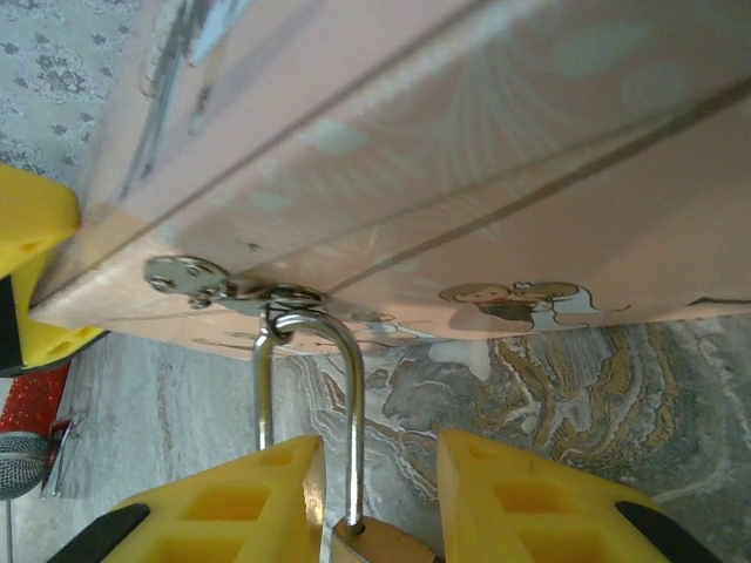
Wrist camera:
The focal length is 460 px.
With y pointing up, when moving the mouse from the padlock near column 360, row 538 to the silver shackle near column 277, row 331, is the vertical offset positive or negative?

positive

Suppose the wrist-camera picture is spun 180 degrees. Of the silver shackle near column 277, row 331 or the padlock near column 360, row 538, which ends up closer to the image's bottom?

the silver shackle

